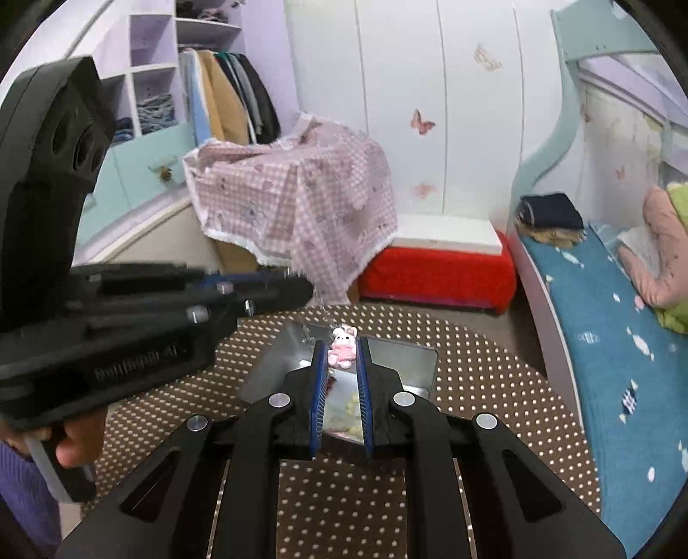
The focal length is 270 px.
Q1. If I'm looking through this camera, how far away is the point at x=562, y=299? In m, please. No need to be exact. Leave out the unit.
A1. 0.67

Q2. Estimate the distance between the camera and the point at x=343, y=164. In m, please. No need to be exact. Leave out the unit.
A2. 0.88

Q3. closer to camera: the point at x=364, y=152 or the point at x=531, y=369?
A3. point at x=531, y=369

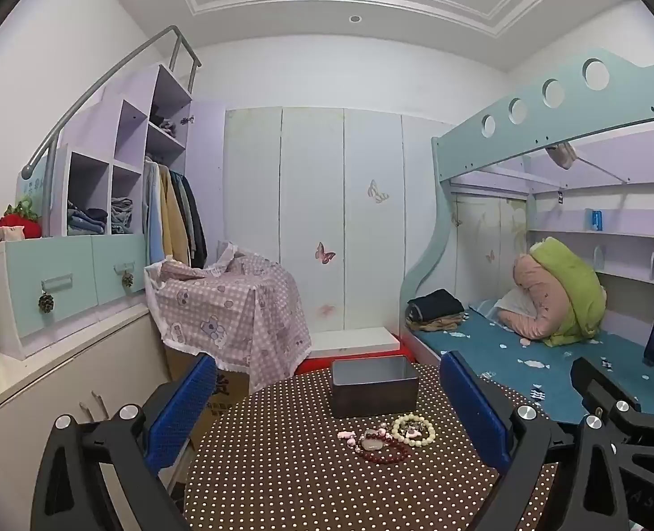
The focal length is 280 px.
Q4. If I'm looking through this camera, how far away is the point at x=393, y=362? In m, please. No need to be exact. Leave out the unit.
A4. 0.48

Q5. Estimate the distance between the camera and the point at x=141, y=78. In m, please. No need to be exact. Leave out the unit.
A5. 0.93

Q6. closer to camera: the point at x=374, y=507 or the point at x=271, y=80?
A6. point at x=374, y=507

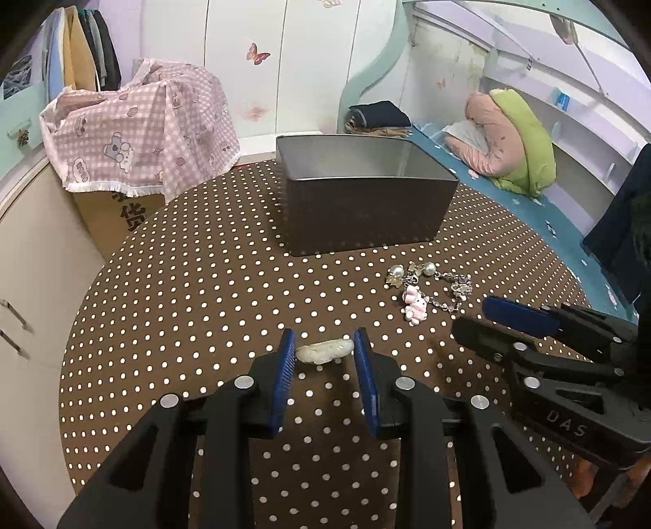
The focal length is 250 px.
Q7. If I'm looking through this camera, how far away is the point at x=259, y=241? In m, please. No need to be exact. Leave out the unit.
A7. 0.21

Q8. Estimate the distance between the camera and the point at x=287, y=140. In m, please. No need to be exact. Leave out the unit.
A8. 0.21

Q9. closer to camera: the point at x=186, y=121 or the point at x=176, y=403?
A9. point at x=176, y=403

